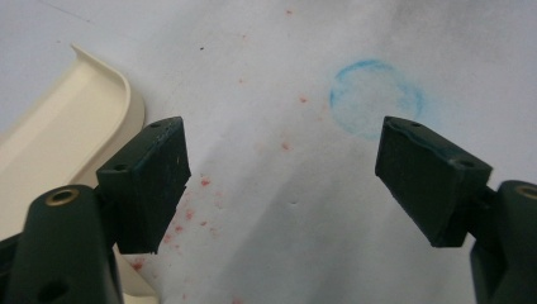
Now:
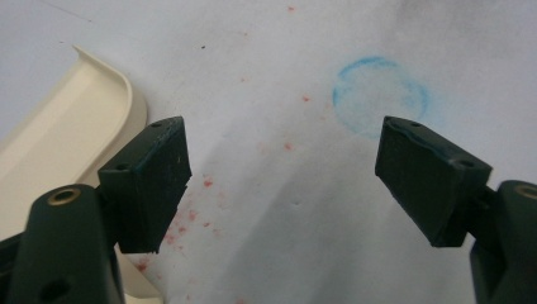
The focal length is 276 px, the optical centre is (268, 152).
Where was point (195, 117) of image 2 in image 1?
[193, 117]
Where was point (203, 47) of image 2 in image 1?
[201, 48]
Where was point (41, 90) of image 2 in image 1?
[37, 89]
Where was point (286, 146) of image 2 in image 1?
[284, 146]
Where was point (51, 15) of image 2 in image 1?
[49, 15]
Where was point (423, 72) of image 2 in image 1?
[418, 75]
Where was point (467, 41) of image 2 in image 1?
[461, 45]
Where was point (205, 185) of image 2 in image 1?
[203, 184]
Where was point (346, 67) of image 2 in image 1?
[343, 70]
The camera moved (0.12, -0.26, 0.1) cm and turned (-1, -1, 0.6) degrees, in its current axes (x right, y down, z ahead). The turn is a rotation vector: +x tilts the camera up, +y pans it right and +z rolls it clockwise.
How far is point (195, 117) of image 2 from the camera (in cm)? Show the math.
In image 1: (193, 117)
Lens distortion: small
Corrected for the turn = (193, 117) rotated by (1, 1, -0.6) degrees = (198, 113)
Disparity in y = 113 - 117 = -4 px, too small to triangulate
Depth by eye: about 16.2 cm
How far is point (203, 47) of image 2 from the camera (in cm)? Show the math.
In image 1: (201, 48)
Lens distortion: small
Corrected for the turn = (201, 48) rotated by (1, 1, -0.6) degrees = (205, 44)
Disparity in y = 44 - 47 = -3 px, too small to triangulate
Depth by eye: about 18.5 cm
